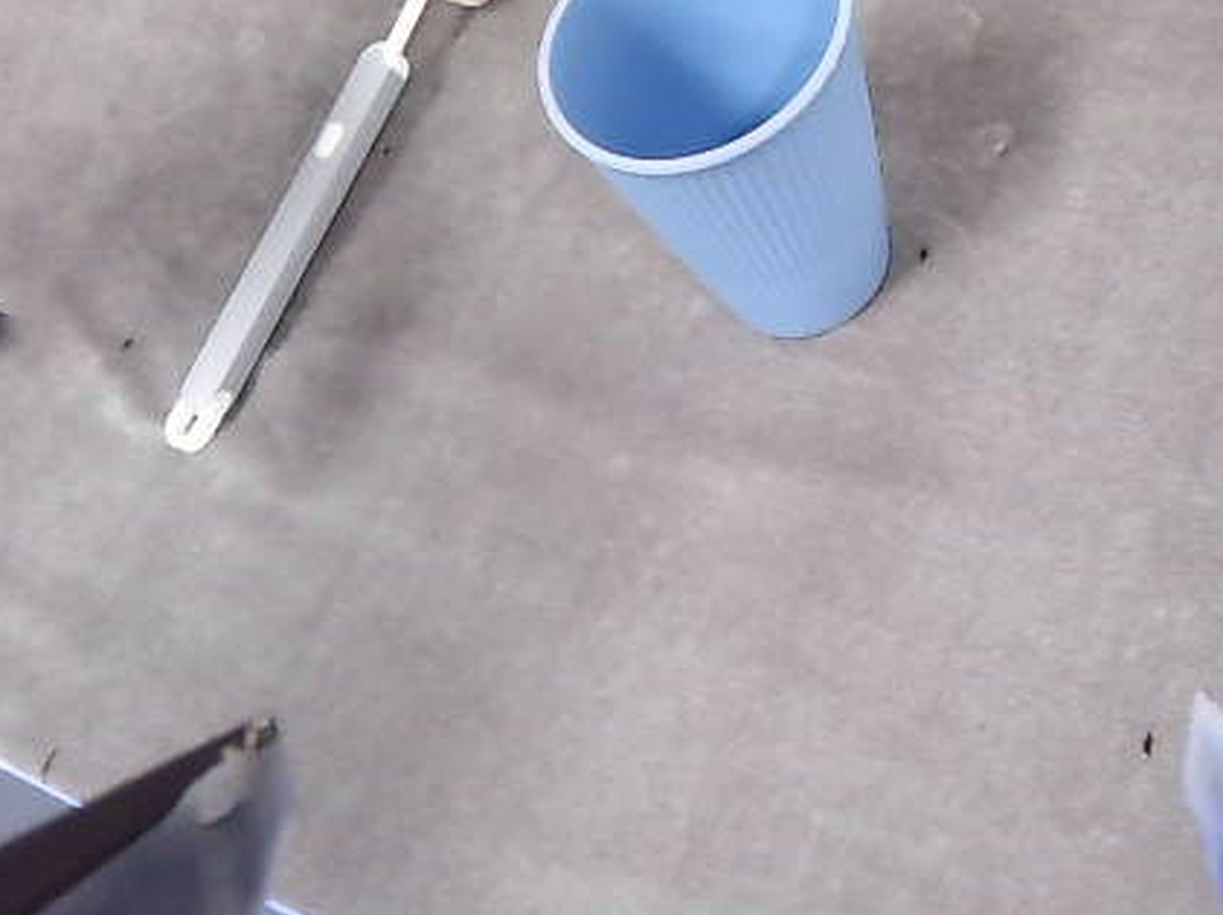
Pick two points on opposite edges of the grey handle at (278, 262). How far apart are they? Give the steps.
Physical size: about 16.6 cm
Opposite edges: (178, 449), (391, 52)
Apparent size = sqrt((391 - 178)^2 + (449 - 52)^2) = 451 px
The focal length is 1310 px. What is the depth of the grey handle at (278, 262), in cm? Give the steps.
Depth = focal length * physical size / apparent size = 1310 * 16.6 / 451 = 48.2 cm
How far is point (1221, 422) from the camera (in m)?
0.359
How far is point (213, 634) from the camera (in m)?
0.436
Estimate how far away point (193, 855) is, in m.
0.096
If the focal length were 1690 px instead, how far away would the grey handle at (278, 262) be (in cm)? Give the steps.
Depth = focal length * physical size / apparent size = 1690 * 16.6 / 451 = 62.2 cm
